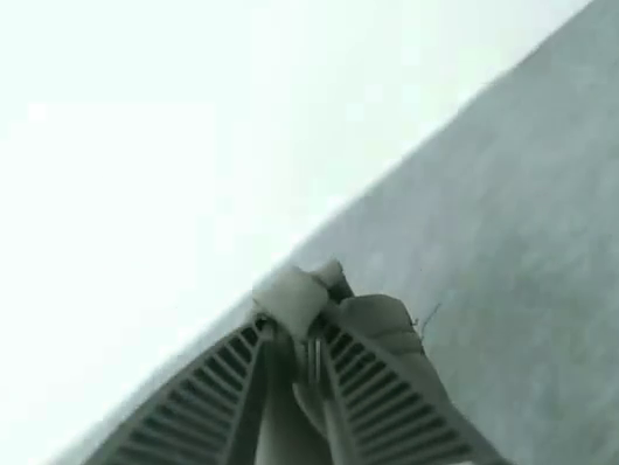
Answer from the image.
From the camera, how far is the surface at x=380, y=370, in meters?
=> 0.105 meters
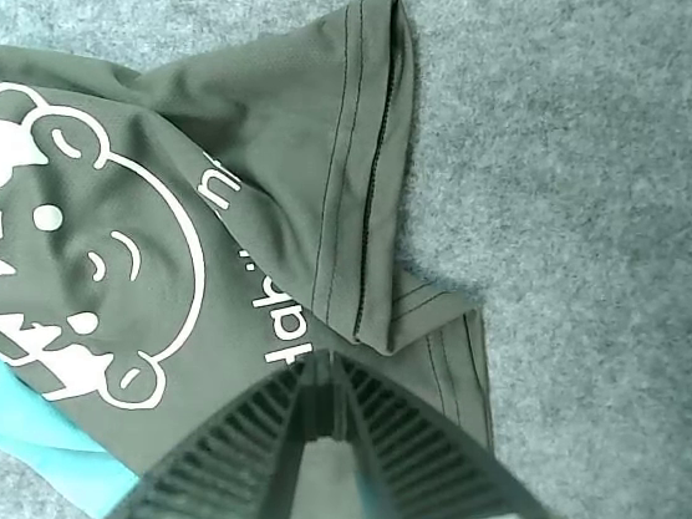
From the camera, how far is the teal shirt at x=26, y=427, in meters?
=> 0.238 meters
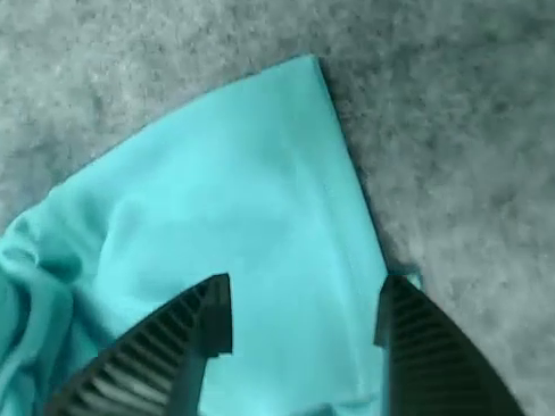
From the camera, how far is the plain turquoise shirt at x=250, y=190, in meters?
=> 0.160 meters
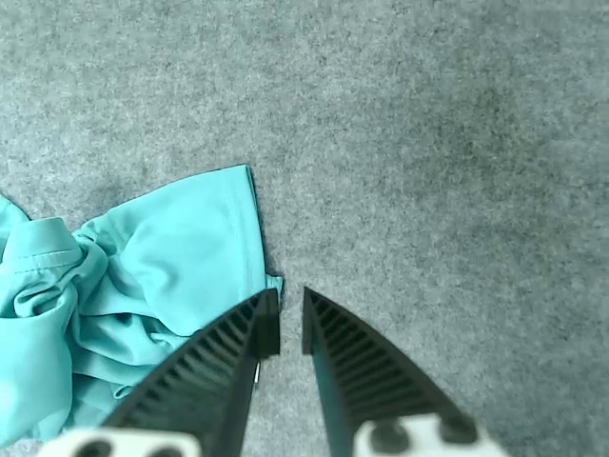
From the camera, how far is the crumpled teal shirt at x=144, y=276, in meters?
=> 0.264 meters
